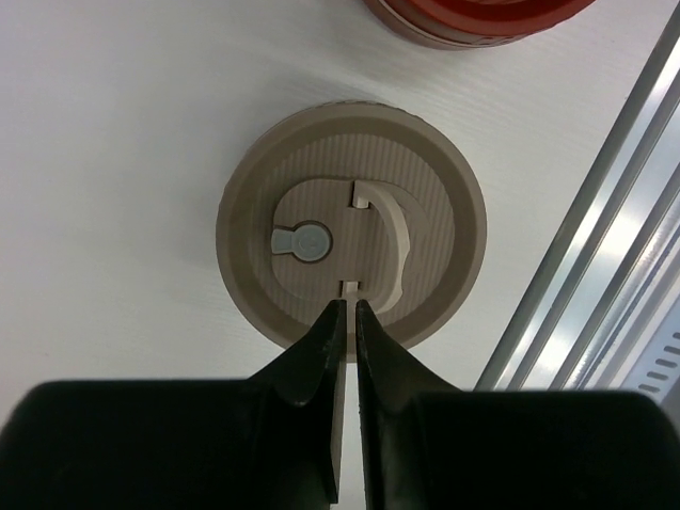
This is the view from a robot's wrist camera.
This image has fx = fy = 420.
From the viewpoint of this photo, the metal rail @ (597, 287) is 263 mm away.
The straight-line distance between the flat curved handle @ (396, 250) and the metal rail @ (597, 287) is 175 mm.
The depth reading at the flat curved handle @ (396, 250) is 164 mm.
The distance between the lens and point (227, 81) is 206 mm.
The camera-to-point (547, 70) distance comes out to 214 mm.
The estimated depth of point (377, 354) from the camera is 92 mm.
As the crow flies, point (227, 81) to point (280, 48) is 30 mm.
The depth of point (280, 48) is 202 mm.
